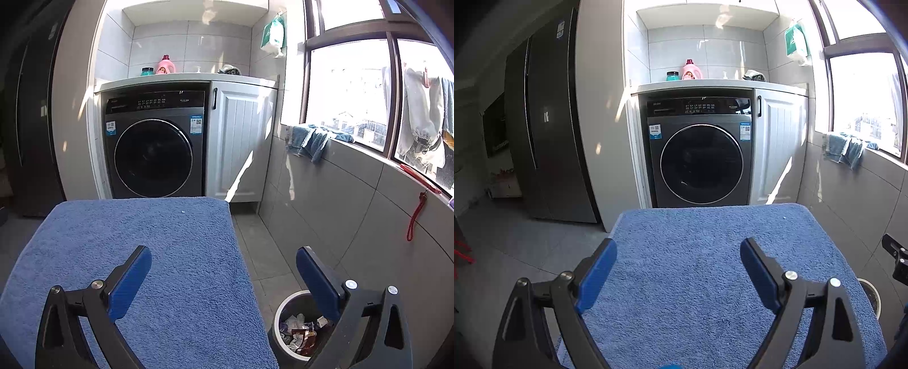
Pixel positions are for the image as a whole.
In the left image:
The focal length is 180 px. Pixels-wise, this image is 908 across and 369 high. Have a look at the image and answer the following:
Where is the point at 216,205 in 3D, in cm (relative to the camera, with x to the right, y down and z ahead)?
(-2.0, 2.0, 48.4)

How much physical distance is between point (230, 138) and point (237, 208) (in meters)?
0.56

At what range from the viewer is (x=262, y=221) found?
1.23 meters

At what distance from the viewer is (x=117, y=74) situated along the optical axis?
0.90 metres

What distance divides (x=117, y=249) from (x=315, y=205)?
2.345ft

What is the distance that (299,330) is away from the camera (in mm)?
413

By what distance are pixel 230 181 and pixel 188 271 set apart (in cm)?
87.8

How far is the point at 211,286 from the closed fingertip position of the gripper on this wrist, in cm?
17.5

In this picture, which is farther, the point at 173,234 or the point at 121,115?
the point at 121,115

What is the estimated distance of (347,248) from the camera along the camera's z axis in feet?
1.58

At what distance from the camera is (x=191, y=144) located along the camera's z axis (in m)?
0.93

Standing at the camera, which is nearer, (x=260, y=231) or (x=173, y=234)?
(x=173, y=234)

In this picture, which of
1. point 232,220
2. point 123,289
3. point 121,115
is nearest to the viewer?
point 123,289

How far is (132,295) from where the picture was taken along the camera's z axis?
0.244 feet

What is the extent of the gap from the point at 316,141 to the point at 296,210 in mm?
359

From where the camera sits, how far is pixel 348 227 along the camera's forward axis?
0.48m

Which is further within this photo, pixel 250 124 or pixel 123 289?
pixel 250 124

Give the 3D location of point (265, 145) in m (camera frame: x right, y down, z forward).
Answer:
(0.265, -0.328, 1.046)

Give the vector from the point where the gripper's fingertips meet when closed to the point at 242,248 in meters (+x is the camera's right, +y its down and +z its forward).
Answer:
(0.108, 0.258, 0.856)

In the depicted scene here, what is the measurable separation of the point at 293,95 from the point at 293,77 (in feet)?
0.37

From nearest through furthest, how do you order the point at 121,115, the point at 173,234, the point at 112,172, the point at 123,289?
the point at 123,289, the point at 173,234, the point at 121,115, the point at 112,172

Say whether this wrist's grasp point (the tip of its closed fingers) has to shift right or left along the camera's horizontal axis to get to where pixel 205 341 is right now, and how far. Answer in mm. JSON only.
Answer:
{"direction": "left", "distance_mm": 26}

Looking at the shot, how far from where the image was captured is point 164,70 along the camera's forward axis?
3.571 ft

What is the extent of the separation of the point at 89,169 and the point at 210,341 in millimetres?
1057

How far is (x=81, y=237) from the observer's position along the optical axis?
31.0 cm

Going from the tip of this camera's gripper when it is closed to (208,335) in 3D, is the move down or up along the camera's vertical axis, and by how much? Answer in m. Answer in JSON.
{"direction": "down", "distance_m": 0.154}

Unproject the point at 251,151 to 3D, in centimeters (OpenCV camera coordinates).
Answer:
(16.8, -29.0, 104.6)
